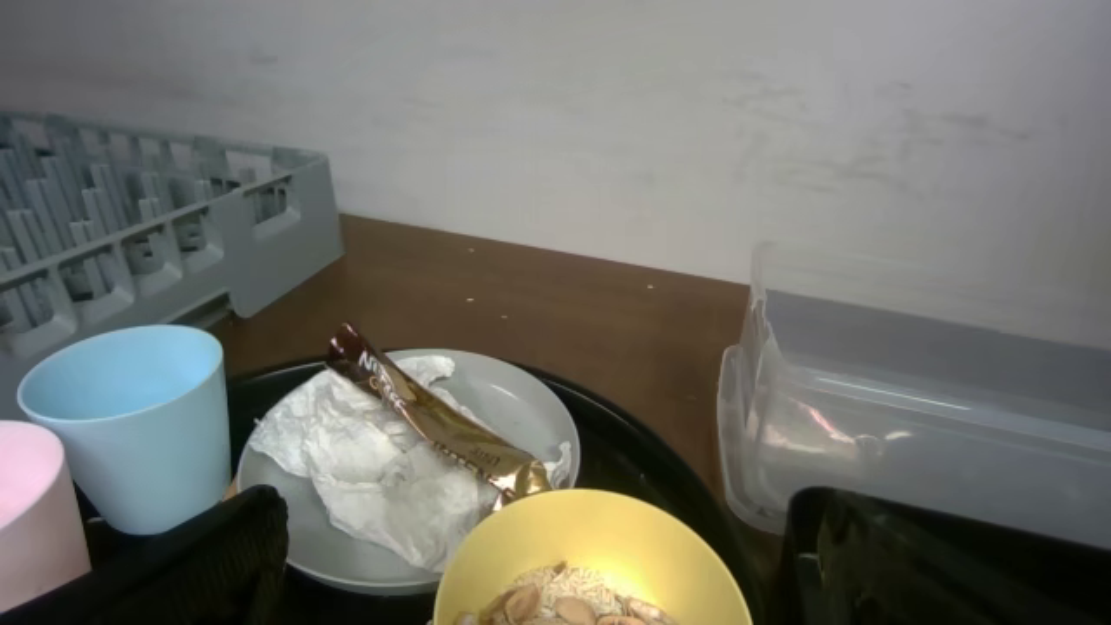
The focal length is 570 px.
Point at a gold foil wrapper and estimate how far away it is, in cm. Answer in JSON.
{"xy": [499, 462], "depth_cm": 30.5}
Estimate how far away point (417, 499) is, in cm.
31.1
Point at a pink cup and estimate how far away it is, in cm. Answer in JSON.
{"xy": [44, 552], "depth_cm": 20.3}
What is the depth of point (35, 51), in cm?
71.6
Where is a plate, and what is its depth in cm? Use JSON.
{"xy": [511, 400], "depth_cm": 38.3}
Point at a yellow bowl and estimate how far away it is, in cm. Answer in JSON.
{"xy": [592, 528], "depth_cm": 25.4}
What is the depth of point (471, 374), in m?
0.40
